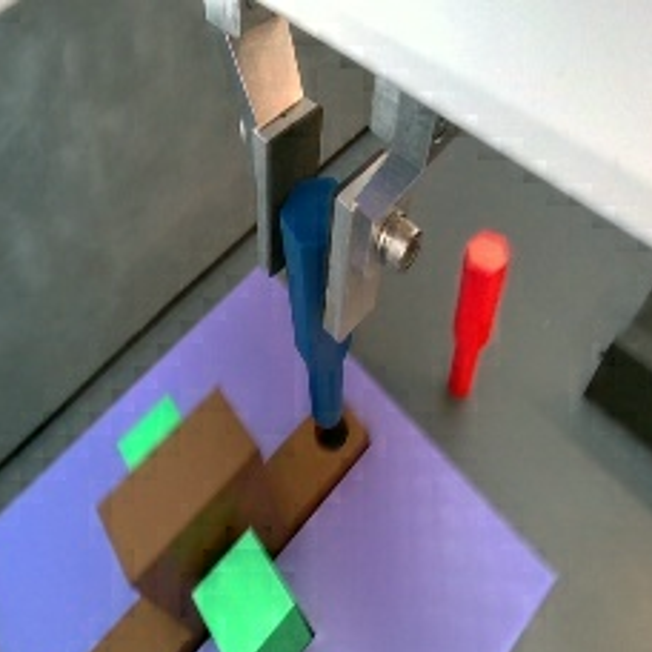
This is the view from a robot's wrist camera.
The image puts the red peg seen at [490, 253] at a depth of 24.0 cm.
Measured end to end, the red peg seen at [490, 253] is approximately 9.9 cm.
Along the camera's viewing axis, the purple board seen at [413, 587] is 21.8 cm out.
